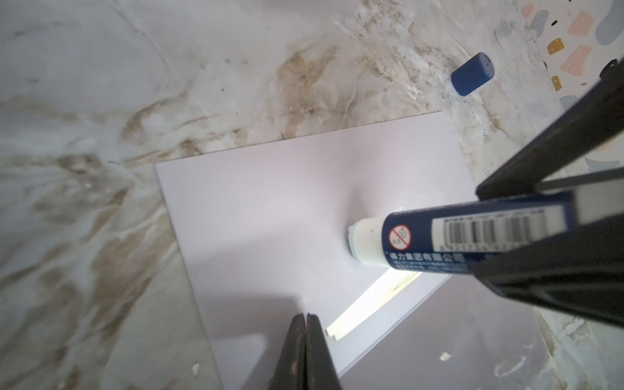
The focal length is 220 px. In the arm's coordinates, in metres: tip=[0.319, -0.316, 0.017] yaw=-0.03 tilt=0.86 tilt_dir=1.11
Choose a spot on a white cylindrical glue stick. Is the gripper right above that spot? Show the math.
White cylindrical glue stick: at (365, 230)
Spot straight below the gripper: (299, 329)
Offset right in the image: about 0.028 m
Offset up in the image: about 0.041 m
Image right, in the arm's axes = (cos(yaw), sin(yaw)) = (cos(-0.03), sin(-0.03)) = (1.000, -0.030)
Image up, in the arm's axes = (-sin(yaw), cos(yaw)) = (0.030, 1.000)
Move = offset right * image right + offset up * image up = 0.028 * (1.000, -0.030) + 0.041 * (0.030, 1.000) = (0.029, 0.040) m
New position = tip + move = (0.319, -0.316) + (0.029, 0.040) = (0.348, -0.276) m
Distance to move = sqrt(0.029^2 + 0.040^2) = 0.049 m
Lined up (within 0.02 m)? 0.049 >= 0.02, so no
